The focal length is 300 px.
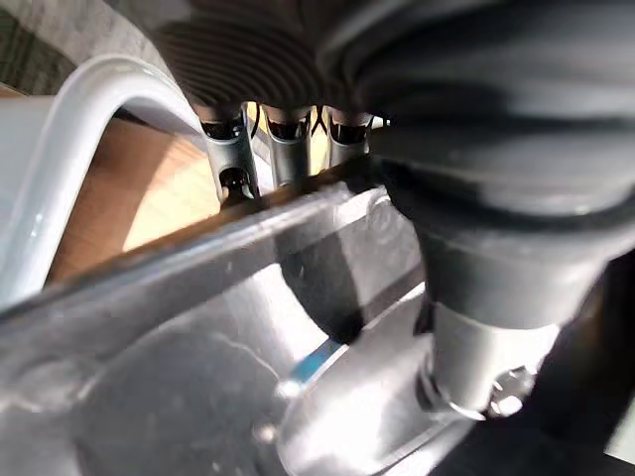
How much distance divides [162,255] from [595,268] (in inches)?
3.87

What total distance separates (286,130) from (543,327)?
0.376 feet

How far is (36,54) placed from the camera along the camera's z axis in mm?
561

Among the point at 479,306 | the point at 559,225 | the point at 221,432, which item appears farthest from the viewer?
the point at 221,432

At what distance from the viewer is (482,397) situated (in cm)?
11.0

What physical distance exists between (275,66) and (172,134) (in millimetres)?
232

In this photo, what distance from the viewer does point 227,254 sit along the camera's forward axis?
0.312 ft

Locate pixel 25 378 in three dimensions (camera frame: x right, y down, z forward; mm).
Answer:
(-64, 28, 63)

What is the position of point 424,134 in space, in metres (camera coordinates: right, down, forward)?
(0.019, -0.022, 0.058)

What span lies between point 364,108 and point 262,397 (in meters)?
0.10

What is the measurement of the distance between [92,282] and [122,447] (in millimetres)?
54

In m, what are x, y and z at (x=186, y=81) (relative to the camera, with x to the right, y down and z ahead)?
(-0.039, -0.046, 0.083)

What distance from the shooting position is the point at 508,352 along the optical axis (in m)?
0.09

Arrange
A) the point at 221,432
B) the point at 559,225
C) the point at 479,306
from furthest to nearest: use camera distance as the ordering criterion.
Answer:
the point at 221,432 → the point at 479,306 → the point at 559,225

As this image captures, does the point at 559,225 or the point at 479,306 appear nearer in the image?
the point at 559,225

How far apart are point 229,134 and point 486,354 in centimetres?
11.6

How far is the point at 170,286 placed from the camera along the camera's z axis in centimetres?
8.2

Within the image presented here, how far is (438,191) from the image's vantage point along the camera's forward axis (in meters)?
0.06

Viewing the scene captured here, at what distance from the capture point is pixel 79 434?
0.257ft

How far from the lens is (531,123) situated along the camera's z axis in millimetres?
47

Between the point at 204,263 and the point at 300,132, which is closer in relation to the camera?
the point at 204,263

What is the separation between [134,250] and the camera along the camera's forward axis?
3.08 inches

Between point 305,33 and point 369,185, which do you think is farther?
point 369,185
